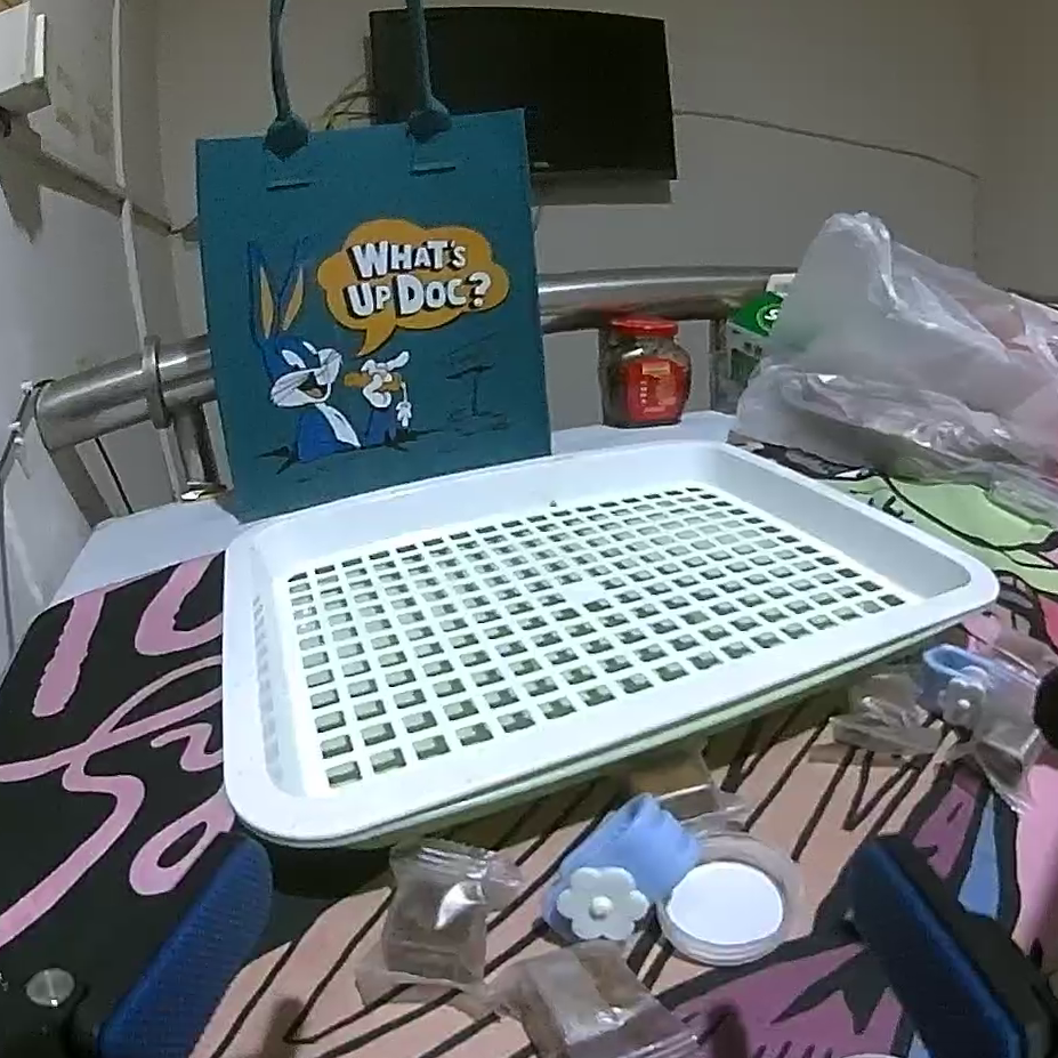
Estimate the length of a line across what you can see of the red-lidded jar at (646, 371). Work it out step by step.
Actual size ≈ 8.6 cm
Opposite edges: (599, 371), (691, 371)
Size in the image = 691 − 599 = 92 px
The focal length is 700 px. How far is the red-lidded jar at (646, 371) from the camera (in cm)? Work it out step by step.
Distance = focal length × actual size / size in the image = 700 × 8.6 / 92 = 65.4 cm
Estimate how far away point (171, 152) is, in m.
1.119
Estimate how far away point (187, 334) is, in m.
1.339
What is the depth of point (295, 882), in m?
0.200
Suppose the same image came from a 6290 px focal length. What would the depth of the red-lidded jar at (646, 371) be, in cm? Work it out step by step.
Distance = focal length × actual size / size in the image = 6290 × 8.6 / 92 = 588.0 cm
